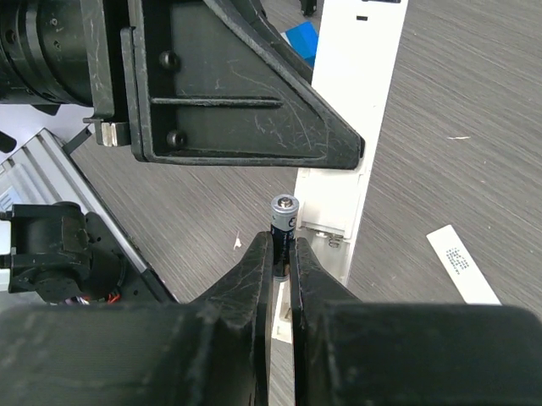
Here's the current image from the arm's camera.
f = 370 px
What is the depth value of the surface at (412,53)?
The surface at (412,53) sits about 487 mm away.

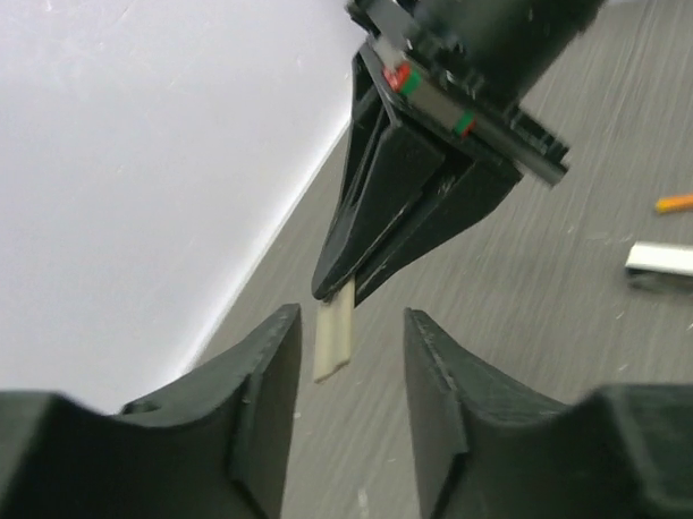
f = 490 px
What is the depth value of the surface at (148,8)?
The surface at (148,8) sits about 592 mm away.

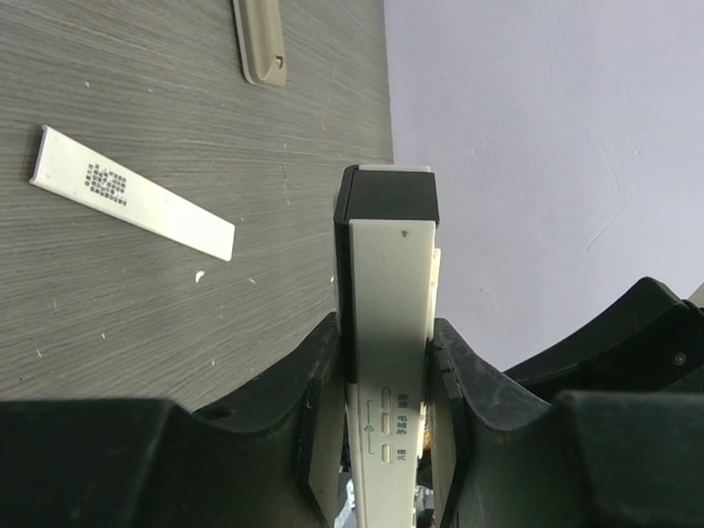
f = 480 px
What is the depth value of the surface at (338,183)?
The surface at (338,183) sits about 567 mm away.

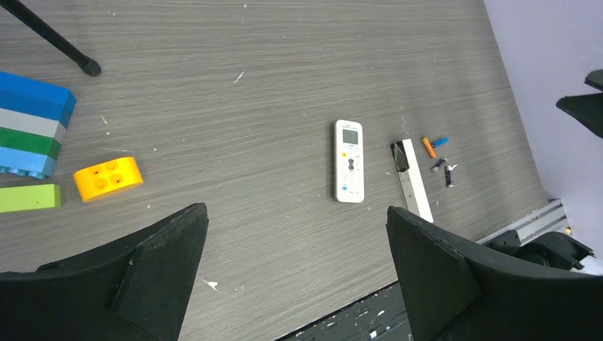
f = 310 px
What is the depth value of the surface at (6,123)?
The surface at (6,123) sits about 309 mm away.

